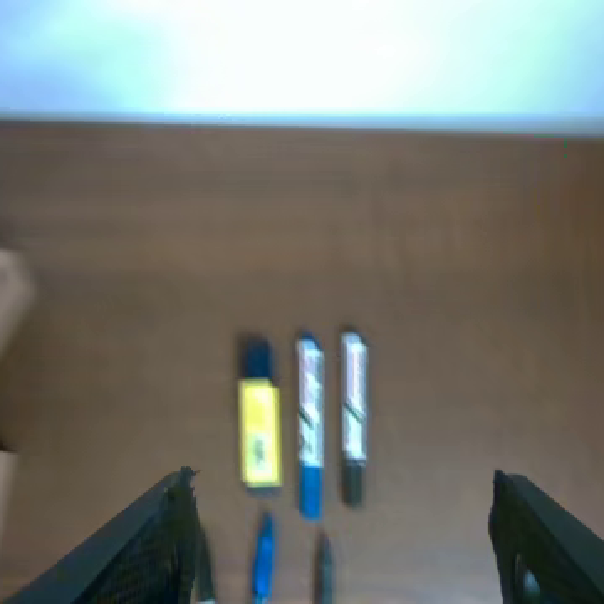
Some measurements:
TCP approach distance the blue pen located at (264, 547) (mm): 216
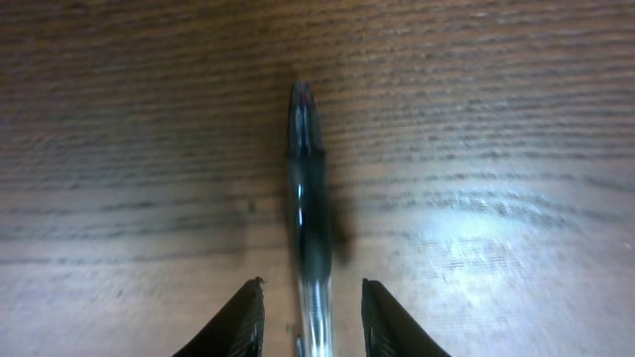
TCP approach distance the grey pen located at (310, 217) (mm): 8
